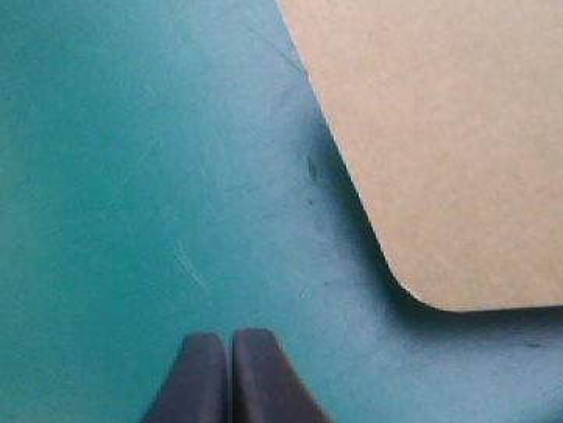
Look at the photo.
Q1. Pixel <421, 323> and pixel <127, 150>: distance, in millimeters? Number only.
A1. 116

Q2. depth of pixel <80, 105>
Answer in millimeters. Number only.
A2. 278

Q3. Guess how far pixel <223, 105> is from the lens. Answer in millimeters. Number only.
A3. 271

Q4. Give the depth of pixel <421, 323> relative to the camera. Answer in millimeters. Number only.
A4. 243

